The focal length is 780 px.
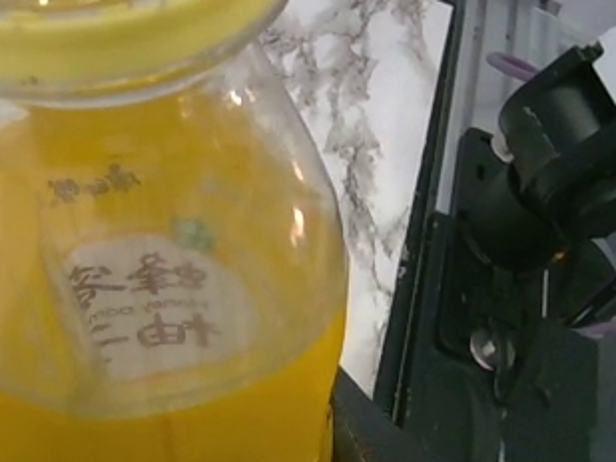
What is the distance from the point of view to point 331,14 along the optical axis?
64.0 cm

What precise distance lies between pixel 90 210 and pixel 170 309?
0.037ft

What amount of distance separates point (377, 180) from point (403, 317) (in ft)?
0.353

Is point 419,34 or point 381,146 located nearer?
point 381,146

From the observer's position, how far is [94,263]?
0.066 m

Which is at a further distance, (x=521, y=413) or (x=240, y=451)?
(x=521, y=413)

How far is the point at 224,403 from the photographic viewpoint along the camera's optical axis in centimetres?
7.3

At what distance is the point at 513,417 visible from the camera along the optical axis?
0.479m

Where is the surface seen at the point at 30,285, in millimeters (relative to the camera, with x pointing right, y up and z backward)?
(-24, -5, -67)

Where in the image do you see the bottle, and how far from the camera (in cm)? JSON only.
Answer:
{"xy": [152, 447], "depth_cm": 7.3}

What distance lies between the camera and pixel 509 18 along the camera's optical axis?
71.9 centimetres

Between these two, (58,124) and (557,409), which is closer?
(58,124)

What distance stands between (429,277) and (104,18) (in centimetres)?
47.1

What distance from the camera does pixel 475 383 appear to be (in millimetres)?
483

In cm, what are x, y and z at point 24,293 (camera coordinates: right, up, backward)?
(-2.5, -0.6, -6.7)

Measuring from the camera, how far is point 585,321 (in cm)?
54.6

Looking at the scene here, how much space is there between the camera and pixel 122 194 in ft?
0.213

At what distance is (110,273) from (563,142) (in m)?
0.402
